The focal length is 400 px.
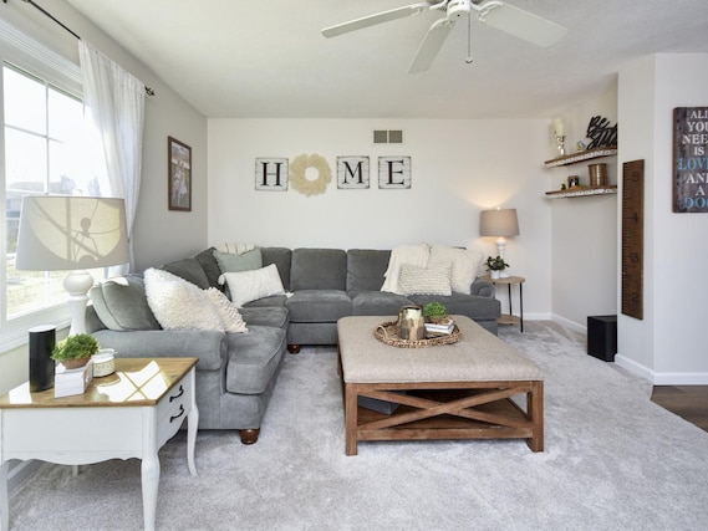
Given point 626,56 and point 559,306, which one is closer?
point 626,56

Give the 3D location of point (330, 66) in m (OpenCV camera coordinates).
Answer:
(-0.19, -1.59, 3.18)

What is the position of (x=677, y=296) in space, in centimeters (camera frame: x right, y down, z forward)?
(245, 24, 314)

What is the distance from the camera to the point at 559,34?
1.91 metres

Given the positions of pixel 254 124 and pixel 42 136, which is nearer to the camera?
pixel 42 136

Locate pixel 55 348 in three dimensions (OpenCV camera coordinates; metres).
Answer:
(-1.12, 0.31, 1.45)

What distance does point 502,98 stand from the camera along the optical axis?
161 inches

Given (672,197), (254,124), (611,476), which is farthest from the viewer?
(254,124)

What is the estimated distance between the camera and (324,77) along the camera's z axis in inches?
135

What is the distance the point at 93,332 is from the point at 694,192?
4144 millimetres

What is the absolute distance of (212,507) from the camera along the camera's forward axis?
1619mm

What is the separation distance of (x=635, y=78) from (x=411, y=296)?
8.42 ft

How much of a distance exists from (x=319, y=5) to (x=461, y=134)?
2.98 m

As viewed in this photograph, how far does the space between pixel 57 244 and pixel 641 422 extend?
3.12m

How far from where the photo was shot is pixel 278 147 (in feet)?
15.6

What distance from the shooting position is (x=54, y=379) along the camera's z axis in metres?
1.51

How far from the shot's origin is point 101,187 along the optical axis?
2.44m

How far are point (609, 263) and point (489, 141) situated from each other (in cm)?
192

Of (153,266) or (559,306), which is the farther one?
(559,306)

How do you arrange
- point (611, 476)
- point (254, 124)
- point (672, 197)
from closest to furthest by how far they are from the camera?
1. point (611, 476)
2. point (672, 197)
3. point (254, 124)

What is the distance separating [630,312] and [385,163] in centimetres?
289

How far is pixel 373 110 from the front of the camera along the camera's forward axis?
440 cm

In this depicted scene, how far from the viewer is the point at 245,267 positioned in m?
4.16
